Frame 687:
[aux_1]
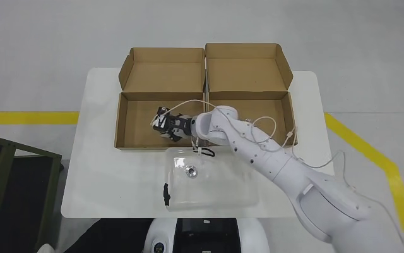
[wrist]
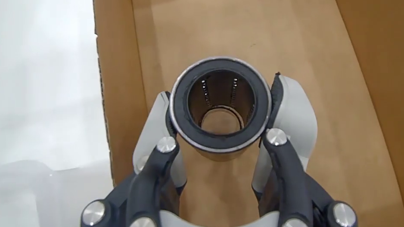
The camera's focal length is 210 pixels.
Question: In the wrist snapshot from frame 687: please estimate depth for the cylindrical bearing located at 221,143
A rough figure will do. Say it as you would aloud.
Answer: ten centimetres

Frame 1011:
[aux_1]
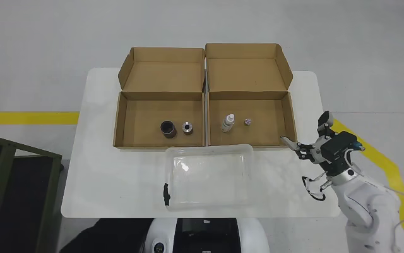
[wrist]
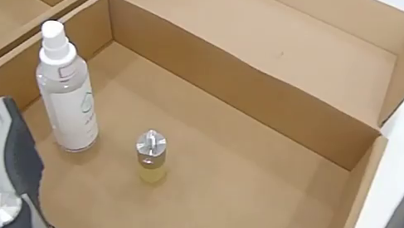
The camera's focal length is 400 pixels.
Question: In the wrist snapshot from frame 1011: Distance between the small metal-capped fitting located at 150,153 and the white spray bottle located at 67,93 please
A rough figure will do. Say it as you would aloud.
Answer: eight centimetres

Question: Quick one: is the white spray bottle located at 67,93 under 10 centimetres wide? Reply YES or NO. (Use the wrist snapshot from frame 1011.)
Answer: YES

